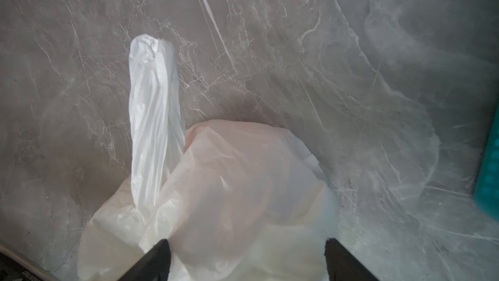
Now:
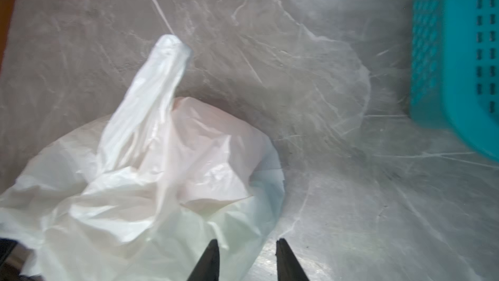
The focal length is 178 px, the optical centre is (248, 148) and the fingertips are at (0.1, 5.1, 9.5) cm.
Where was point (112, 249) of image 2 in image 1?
out of view
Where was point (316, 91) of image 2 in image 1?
[380, 149]
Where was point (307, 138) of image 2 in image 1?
[363, 195]
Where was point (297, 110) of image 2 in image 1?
[357, 164]
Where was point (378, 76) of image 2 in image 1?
[448, 149]
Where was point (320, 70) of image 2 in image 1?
[389, 128]
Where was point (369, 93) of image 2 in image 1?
[435, 164]
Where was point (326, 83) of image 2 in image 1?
[393, 144]
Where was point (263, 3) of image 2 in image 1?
[337, 34]
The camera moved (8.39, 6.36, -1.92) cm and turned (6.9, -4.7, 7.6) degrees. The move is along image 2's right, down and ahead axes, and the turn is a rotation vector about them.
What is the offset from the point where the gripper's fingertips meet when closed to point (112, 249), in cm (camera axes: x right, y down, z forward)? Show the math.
In image 1: out of view, so can't triangulate
Estimated depth ≈ 10.1 cm
Right of the camera ≈ -7.7 cm
Down from the camera ≈ 5.4 cm
Offset = (right, down, depth) - fingertips = (-7.7, 5.4, 10.1) - (0.1, 5.1, 9.5) = (-7.8, 0.3, 0.6) cm
Between the fingers? no
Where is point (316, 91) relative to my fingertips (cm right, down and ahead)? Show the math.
In image 1: (380, 149)
Lens distortion: small
Corrected for the turn = (380, 149) rotated by (-6.9, 4.7, -7.6) degrees = (405, 152)
Parallax in x = 405 - 316 = 89 px
Pixels from centre = 405 - 248 = 157 px
Depth = (focal length * move right - pixels from centre * move ahead) / parallax = (178 * 8.39 - 157 * (-1.92)) / 89 = (1493.42 - (-301.44)) / 89 = 1794.86 / 89 = 20.2 cm
Right of the camera ≈ 7.6 cm
Down from the camera ≈ -6.0 cm
Offset = (right, down, depth) - fingertips = (7.6, -6.0, 20.2) - (0.1, 5.1, 9.5) = (7.5, -11.1, 10.7) cm
Between the fingers? no
